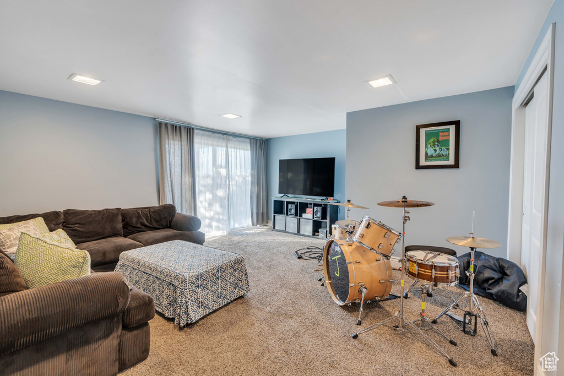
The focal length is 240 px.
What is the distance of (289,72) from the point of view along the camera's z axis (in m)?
2.43

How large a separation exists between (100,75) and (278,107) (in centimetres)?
215

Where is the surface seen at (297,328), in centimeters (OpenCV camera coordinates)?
(13, 119, 206)

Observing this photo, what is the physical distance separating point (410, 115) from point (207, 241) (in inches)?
164

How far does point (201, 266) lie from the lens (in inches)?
87.3

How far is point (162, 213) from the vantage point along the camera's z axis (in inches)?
158

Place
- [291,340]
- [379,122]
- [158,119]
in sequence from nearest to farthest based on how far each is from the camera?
[291,340] → [379,122] → [158,119]

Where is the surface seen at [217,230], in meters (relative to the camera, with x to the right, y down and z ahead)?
(-1.44, 0.96, 5.41)

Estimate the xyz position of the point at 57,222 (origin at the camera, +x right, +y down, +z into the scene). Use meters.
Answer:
(-2.83, 0.43, 3.07)

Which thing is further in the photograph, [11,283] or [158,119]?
[158,119]

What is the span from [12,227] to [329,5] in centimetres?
356

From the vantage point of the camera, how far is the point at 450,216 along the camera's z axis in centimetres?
313

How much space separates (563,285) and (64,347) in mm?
2558

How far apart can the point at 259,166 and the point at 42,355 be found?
17.7 feet

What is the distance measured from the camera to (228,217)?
5.65 metres

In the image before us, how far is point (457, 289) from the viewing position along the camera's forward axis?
2732 millimetres

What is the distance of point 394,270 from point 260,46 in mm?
3235

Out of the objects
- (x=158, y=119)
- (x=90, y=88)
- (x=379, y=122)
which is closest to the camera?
(x=90, y=88)

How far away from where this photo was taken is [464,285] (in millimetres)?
2770

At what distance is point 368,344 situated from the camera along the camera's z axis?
1.85 metres

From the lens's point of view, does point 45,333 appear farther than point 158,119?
No

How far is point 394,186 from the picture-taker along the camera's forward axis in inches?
138
